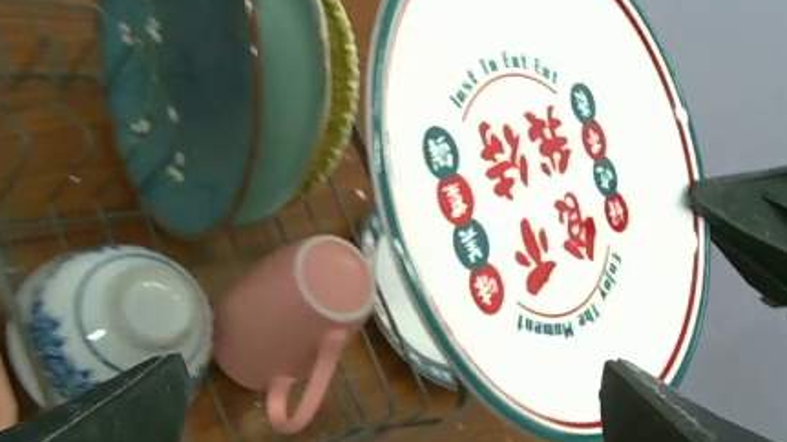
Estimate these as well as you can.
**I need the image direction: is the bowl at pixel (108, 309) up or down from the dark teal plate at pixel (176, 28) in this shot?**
Down

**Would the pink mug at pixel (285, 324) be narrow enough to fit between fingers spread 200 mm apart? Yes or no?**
Yes

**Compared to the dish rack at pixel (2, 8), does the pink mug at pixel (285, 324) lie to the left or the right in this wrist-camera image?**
Right

